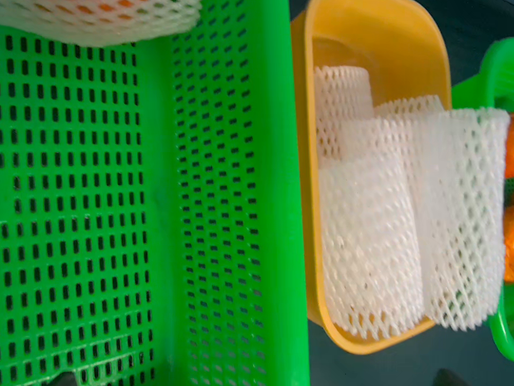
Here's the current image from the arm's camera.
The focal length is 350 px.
> Could you estimate how far the perforated green plastic basket located at (31, 206) is from the fingertips of the gripper?
16.3 cm
> Robot, how far are your fingertips from the yellow tub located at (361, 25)?
26.4 cm
